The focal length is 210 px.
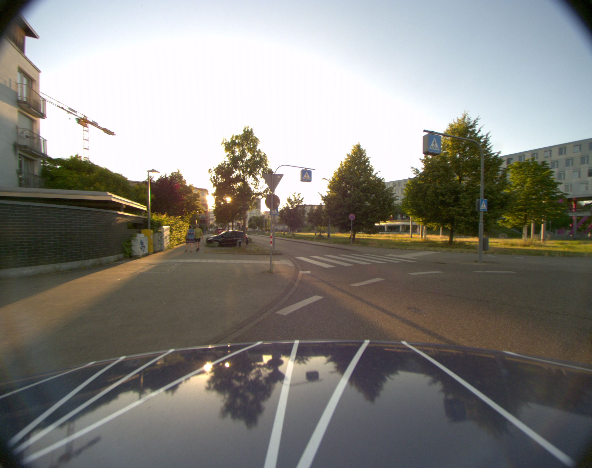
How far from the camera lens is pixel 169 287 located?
5.59 metres

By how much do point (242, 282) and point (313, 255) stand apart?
8.39m

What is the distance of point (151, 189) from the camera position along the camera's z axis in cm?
2116

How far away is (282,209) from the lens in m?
39.1

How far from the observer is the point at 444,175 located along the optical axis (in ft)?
52.2

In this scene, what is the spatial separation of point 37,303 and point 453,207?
72.4 ft

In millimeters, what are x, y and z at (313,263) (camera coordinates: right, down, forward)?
(842, 1452, 11094)

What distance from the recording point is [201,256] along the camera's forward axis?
11.7 m

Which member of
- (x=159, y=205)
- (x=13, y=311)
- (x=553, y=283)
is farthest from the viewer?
(x=159, y=205)

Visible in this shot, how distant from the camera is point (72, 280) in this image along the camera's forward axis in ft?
19.4

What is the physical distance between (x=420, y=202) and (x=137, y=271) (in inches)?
792

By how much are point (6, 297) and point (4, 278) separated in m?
1.24

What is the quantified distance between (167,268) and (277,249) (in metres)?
11.1

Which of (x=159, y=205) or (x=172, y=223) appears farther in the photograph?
(x=159, y=205)

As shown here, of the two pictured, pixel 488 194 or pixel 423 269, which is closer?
pixel 423 269

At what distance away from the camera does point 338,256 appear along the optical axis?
539 inches

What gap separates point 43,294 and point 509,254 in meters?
21.1

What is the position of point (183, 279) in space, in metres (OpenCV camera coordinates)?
(-3.51, 1.31, 6.40)

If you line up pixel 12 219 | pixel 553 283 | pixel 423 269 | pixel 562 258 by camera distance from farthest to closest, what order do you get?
1. pixel 562 258
2. pixel 423 269
3. pixel 553 283
4. pixel 12 219

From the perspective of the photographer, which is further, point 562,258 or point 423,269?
point 562,258

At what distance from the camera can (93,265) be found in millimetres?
7085

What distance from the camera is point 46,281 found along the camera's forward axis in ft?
18.8

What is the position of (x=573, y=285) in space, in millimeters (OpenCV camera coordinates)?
(8521, 1527, 6406)
